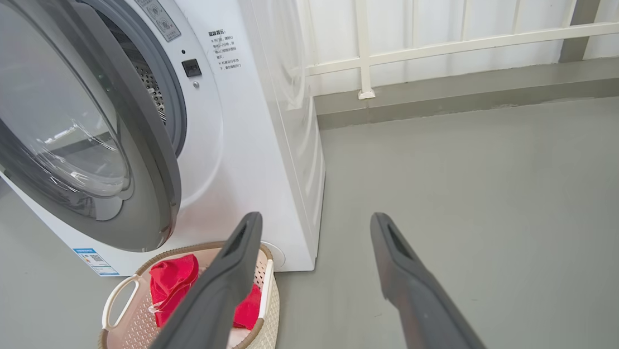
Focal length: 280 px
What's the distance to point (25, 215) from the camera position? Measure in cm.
Roughly 114.9 centimetres from the viewpoint.
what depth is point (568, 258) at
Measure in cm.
About 52.5 centimetres.
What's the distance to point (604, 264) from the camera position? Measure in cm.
Approximately 49.6 centimetres.
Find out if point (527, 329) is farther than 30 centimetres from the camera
Yes
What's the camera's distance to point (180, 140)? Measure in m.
I'd say 0.459 metres.
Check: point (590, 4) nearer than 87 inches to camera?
Yes
